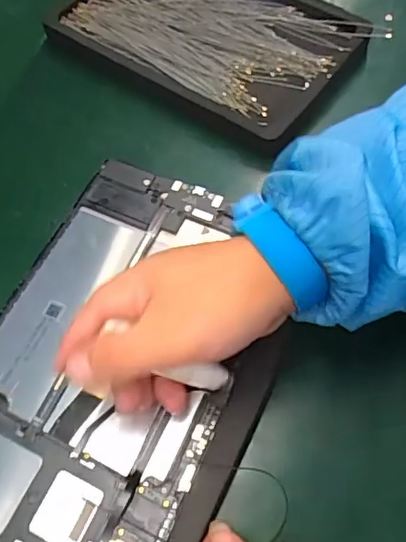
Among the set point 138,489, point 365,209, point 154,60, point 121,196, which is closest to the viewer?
point 365,209

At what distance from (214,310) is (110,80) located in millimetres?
283

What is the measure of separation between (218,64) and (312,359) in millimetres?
250

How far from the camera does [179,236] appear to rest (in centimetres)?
35.2

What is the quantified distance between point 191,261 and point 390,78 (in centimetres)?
31.7

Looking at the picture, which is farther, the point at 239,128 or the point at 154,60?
the point at 154,60

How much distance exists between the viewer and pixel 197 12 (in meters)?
0.464

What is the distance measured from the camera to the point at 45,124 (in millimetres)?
459

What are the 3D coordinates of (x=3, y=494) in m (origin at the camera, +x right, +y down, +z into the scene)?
(-0.106, 0.118, 0.285)

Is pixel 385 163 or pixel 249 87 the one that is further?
pixel 249 87

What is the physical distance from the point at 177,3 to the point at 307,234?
0.333 meters

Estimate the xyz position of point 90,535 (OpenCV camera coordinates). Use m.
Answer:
(-0.057, 0.133, 0.272)

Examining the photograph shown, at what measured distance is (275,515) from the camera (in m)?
0.312

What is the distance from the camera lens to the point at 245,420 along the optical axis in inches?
11.74

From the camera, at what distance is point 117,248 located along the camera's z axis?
0.350 m

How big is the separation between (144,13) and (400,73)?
0.766 feet

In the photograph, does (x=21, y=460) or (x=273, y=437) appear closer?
(x=21, y=460)

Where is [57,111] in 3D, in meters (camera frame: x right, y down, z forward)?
(-0.127, -0.139, 0.457)

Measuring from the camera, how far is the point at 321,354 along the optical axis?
0.349m

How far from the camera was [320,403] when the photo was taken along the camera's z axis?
342mm

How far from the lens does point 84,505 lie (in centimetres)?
27.9

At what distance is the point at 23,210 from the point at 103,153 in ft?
0.251

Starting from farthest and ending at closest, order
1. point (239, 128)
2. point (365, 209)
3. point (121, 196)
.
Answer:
point (239, 128), point (121, 196), point (365, 209)
